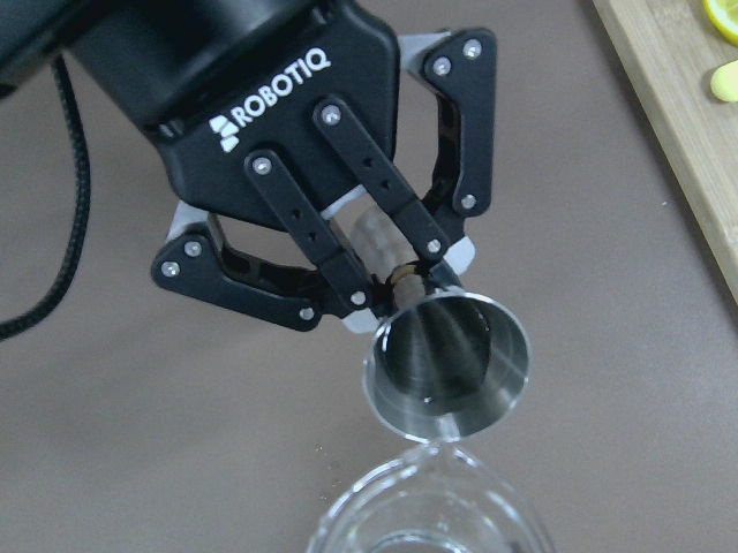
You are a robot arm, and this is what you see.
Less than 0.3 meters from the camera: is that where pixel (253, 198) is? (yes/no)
Yes

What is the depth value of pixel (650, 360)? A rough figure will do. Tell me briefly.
It's roughly 0.32 meters from the lens.

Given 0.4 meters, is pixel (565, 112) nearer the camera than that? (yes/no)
Yes

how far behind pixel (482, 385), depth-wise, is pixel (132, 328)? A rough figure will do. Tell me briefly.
Something like 0.18 meters.

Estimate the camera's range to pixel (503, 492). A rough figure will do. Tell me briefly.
0.32 meters, roughly.

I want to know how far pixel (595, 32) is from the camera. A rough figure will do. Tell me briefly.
Looks like 0.33 meters.

